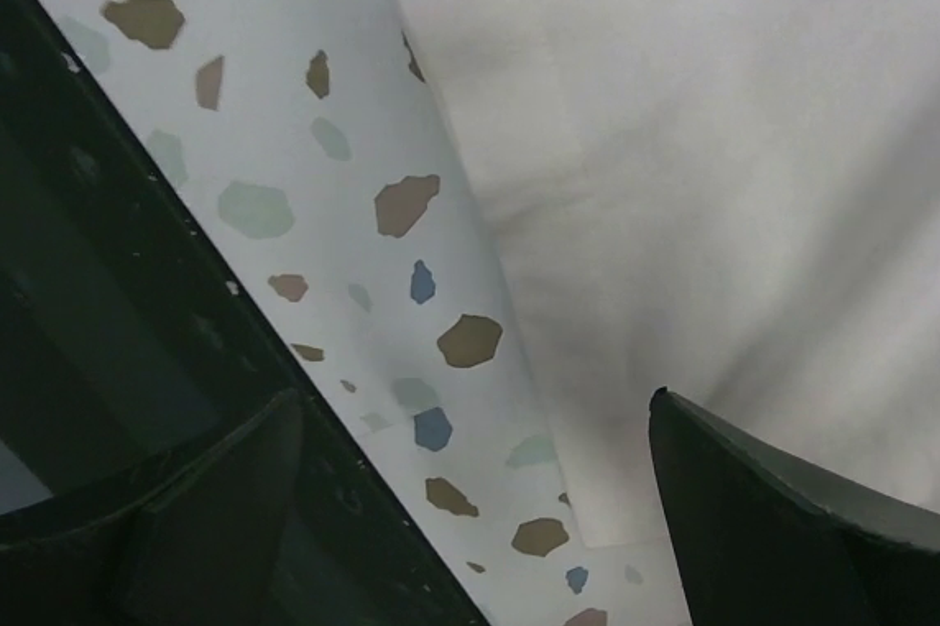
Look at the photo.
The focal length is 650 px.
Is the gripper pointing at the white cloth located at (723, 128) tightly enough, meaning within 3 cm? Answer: No
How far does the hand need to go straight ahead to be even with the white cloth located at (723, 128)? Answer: About 4.2 cm along the axis.
